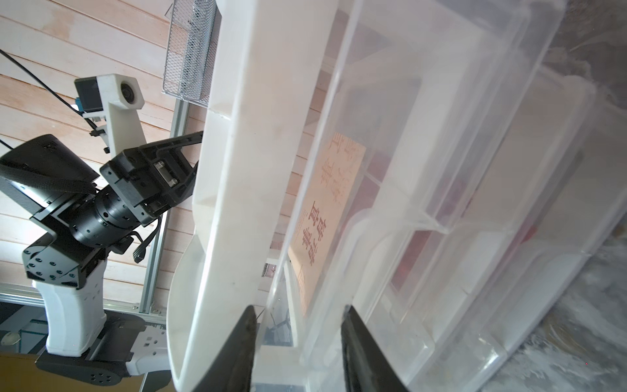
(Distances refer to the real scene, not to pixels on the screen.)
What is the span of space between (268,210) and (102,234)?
28.4 centimetres

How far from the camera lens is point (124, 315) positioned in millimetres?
424

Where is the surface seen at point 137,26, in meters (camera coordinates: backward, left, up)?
(-0.525, 0.391, 0.373)

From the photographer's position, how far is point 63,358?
13.48 inches

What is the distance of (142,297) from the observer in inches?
28.17

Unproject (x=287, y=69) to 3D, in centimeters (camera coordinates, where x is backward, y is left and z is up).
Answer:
(-6.8, 0.4, 3.6)

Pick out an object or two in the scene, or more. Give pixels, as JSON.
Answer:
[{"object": "drawer", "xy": [441, 136]}]

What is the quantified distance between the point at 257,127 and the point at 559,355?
0.232m

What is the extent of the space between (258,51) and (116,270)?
885mm

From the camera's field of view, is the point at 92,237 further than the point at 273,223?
Yes

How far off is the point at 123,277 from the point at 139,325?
1.281ft

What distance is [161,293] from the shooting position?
2.420 feet

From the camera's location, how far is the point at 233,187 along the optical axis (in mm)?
79

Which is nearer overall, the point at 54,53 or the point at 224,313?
the point at 224,313

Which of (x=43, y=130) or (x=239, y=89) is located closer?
(x=239, y=89)

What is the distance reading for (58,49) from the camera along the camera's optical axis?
0.517 meters

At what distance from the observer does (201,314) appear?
0.093m

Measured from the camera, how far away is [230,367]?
0.064m
